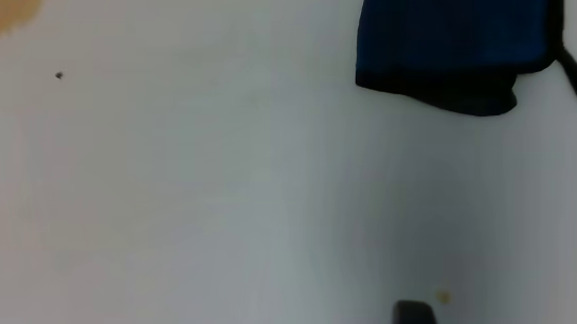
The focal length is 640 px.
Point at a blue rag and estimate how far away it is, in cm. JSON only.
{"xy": [462, 16], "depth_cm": 39.3}
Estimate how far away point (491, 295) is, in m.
0.387
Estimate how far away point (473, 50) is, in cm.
38.9
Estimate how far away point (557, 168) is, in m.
0.396
